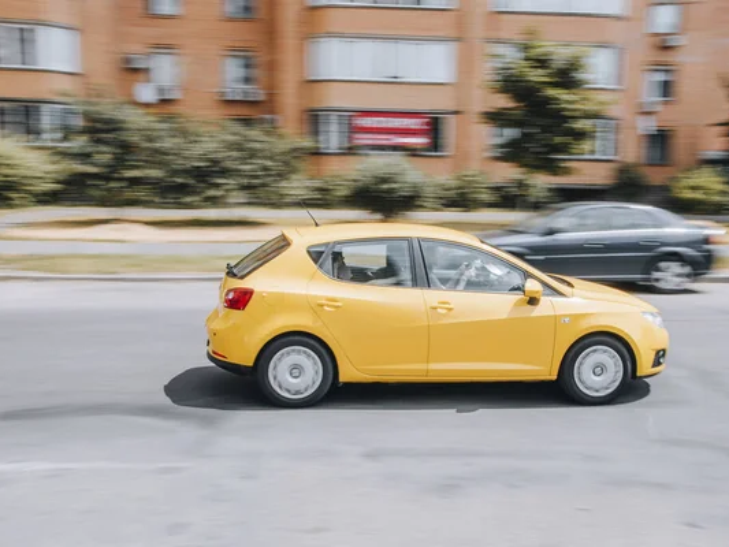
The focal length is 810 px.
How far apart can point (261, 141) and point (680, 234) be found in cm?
1194

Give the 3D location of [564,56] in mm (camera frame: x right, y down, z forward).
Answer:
(4894, -5313, 19674)

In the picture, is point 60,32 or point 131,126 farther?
point 60,32

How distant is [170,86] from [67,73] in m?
3.77

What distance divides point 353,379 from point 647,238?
26.2 ft

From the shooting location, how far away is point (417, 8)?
94.9ft

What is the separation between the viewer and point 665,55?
3036 centimetres

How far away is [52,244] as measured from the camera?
677 inches

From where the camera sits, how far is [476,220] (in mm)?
24101

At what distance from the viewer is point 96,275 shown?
1368cm

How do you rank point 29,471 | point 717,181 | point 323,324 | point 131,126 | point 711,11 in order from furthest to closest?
point 711,11 > point 717,181 > point 131,126 > point 323,324 > point 29,471

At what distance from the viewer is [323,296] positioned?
645 centimetres

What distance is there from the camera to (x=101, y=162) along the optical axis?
20359 mm

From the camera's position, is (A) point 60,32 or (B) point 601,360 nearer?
(B) point 601,360

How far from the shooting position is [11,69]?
93.3 feet

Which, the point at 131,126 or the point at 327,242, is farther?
the point at 131,126

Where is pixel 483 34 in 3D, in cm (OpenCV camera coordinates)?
(431, -864, 2914)

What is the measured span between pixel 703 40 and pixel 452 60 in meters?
9.87

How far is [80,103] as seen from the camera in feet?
66.7

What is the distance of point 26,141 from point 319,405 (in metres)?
25.2

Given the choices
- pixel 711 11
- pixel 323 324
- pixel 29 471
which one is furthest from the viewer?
pixel 711 11

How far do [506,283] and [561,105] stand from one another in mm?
14133

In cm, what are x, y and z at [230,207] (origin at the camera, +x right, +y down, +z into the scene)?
(-372, -184, 2251)
